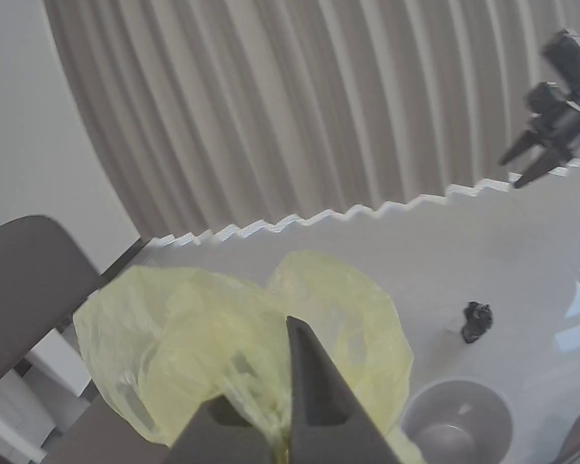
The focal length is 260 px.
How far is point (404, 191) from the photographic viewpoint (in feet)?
4.623

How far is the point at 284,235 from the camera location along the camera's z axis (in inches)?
61.63

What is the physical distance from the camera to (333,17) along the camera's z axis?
0.964 meters

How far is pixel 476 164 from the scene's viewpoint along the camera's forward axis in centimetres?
123.3

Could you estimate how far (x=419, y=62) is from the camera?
1.008 meters

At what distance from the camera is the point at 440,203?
1.314 metres

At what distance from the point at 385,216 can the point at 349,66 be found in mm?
793

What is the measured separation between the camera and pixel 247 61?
1.155 m

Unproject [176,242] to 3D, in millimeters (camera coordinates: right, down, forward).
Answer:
(-858, 96, 1926)

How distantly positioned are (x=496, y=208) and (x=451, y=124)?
1.558 feet

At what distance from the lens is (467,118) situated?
110.0 cm

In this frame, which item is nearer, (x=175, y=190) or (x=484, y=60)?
(x=484, y=60)

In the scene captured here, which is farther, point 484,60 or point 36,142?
point 36,142

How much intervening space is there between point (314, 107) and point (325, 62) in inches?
9.25

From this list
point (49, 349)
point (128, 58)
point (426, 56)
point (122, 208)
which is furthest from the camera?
point (122, 208)

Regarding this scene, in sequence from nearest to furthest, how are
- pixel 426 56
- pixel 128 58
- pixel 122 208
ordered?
pixel 426 56
pixel 128 58
pixel 122 208

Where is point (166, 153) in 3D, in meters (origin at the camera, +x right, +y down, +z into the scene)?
(-0.813, -0.502, 1.573)

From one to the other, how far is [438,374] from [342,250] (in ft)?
2.335

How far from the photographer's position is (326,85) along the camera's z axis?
3.971 feet

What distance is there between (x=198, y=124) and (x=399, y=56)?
116.0 centimetres

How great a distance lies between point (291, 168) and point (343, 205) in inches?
14.95

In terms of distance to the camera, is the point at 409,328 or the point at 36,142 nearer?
the point at 409,328

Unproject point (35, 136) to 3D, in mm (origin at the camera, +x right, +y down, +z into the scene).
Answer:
(-1648, -547, 1178)
